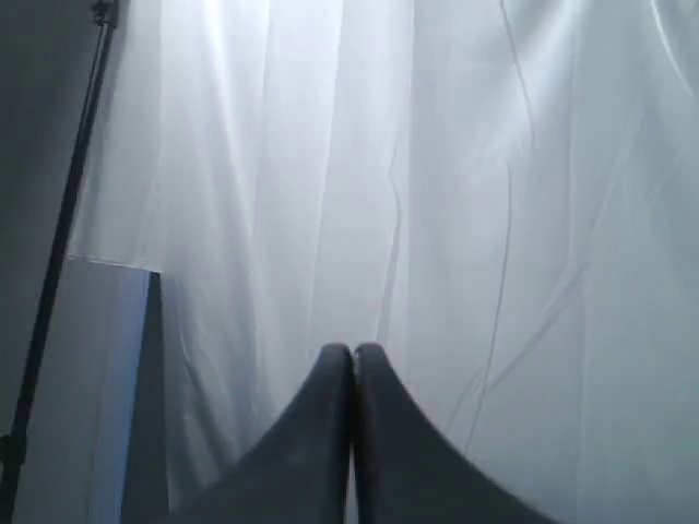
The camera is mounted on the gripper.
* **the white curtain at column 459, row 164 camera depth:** 30.6 inches
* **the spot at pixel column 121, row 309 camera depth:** 38.7 inches
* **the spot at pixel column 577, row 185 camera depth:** 29.7 inches
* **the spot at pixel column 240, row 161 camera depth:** 32.9 inches
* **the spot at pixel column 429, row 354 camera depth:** 31.3 inches
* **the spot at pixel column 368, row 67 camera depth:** 30.9 inches
